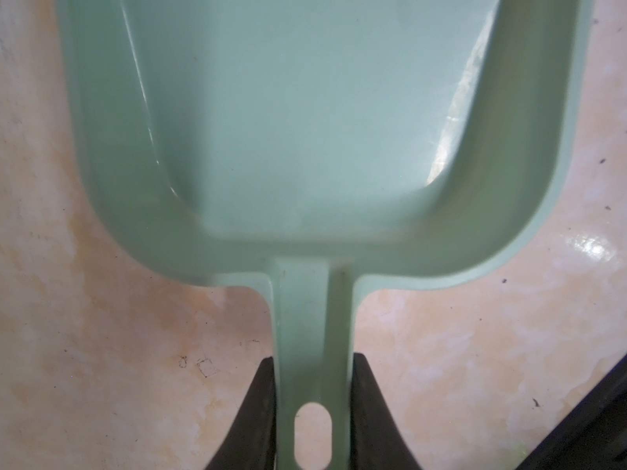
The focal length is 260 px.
**Question:** Which is closer to where the photo was taken from, the point at (463,317) or the point at (489,447)?
**Answer:** The point at (463,317).

**Question:** How far is the teal dustpan at (295,122) from the point at (122,264), in cm?
**Answer:** Approx. 11 cm.

**Question:** Which sits further from the lens, the point at (216,145) or the point at (122,264)?
**Answer:** The point at (122,264).

**Question:** Tell me how far into the scene the teal dustpan at (295,122) sits, measured from the camera. Use cm.
**Answer:** Approx. 10 cm.

**Question:** Guess how far the point at (247,167) is from the lens. Use cm.
**Answer:** Approx. 10 cm.

